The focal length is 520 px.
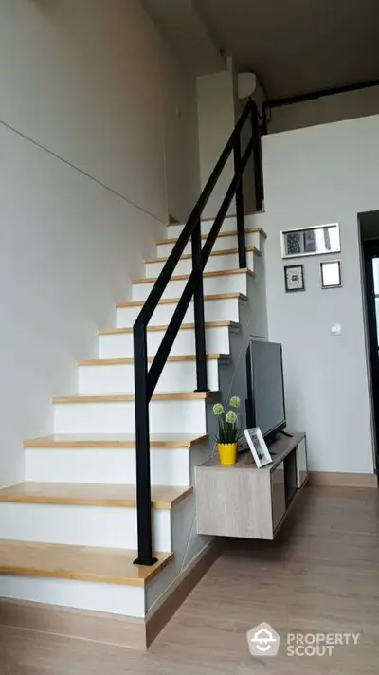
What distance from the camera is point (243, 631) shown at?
1811mm

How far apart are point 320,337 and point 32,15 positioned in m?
2.78

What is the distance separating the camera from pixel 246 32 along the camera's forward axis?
509 centimetres

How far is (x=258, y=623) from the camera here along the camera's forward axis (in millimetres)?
1867

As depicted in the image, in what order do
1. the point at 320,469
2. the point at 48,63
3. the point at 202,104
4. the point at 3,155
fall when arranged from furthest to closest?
1. the point at 202,104
2. the point at 320,469
3. the point at 48,63
4. the point at 3,155

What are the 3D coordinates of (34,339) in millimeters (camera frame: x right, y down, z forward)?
(-773, 12, 2609)

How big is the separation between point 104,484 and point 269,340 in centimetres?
211

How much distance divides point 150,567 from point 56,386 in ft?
4.13

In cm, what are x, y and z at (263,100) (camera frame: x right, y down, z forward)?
(90, -288, 635)

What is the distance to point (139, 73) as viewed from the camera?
4.21m

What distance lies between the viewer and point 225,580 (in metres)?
2.26

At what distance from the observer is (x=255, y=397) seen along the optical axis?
260 centimetres

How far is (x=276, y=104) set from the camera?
6.42 m

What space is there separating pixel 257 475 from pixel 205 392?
48 cm

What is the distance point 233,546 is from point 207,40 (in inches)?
179

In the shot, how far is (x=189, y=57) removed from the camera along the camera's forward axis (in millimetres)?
5258

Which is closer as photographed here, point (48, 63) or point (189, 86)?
point (48, 63)

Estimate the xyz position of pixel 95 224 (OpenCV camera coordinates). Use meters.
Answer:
(-0.59, -0.71, 3.30)

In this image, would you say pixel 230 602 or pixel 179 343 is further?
pixel 179 343

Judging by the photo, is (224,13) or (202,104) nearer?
(224,13)

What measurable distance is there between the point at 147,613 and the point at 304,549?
1.07 m

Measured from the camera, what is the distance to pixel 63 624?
185 centimetres

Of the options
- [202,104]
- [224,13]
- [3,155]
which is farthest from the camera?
[202,104]
